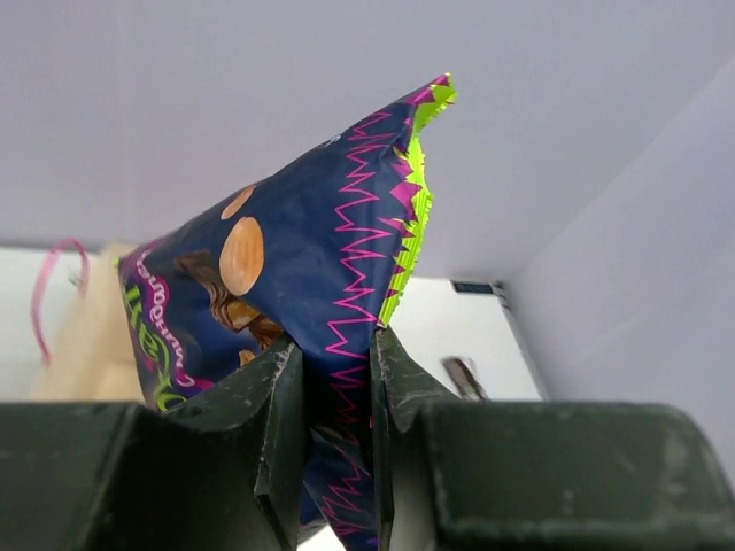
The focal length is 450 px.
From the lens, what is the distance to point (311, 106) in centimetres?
61.5

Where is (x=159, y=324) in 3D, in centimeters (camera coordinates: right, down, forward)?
(-7.5, 1.7, 16.9)

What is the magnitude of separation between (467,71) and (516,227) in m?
0.389

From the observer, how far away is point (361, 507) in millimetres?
133

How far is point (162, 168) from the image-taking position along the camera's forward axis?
653 mm

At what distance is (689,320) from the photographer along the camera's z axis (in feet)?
2.317

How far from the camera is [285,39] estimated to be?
53.7 centimetres

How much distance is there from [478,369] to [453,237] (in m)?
0.266

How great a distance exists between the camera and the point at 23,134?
0.571 meters

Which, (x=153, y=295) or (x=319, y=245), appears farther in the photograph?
(x=153, y=295)

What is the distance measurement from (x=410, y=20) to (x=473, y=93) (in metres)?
0.149

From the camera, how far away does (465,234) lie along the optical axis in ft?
2.963

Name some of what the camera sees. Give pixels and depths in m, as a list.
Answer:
- chip bag (309, 264): 0.129 m

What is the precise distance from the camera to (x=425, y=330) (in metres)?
0.900

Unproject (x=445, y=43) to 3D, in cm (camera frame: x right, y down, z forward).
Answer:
(11.1, -30.6, 57.8)

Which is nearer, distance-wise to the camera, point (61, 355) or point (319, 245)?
point (319, 245)

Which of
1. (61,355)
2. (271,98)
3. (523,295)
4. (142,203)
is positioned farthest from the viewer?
(523,295)

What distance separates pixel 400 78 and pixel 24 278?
633mm
